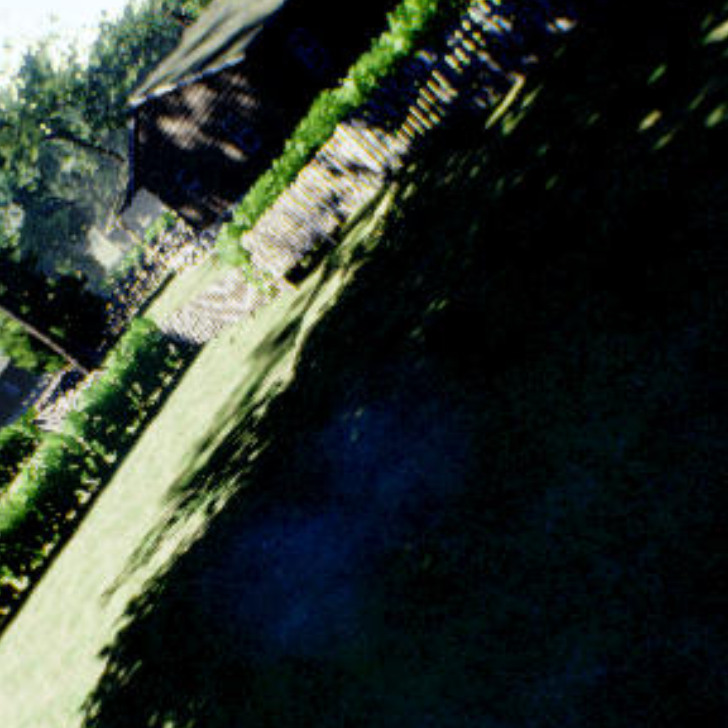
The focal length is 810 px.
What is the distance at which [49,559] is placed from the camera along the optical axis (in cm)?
2133

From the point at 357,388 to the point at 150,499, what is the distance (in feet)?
26.6

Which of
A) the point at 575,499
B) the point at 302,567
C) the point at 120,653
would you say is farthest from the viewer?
the point at 120,653

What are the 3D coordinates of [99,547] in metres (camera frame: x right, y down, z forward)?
(-6.15, 4.31, 17.83)

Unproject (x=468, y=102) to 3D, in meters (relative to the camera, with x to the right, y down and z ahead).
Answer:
(1.45, -3.81, 13.06)

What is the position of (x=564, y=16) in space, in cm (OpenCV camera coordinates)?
(264, -471, 1247)

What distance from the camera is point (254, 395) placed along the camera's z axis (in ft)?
53.8

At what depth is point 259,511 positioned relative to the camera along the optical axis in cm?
1186

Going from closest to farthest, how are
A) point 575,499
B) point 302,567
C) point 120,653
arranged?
1. point 575,499
2. point 302,567
3. point 120,653

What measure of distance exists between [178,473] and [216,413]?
172 cm

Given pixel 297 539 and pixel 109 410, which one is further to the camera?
pixel 109 410

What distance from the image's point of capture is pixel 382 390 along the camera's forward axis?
1043 cm

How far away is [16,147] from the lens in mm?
68831

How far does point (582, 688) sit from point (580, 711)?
0.53ft

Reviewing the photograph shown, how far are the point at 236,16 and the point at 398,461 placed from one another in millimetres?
26234

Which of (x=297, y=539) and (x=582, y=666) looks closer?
(x=582, y=666)

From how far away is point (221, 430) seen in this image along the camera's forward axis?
1650 centimetres

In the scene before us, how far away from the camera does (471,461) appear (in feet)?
25.8

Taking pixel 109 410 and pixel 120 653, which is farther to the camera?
pixel 109 410

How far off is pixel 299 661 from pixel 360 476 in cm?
250

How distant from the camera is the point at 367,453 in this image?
32.6ft

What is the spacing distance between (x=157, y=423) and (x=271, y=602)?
13.5m

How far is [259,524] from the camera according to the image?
1151 centimetres
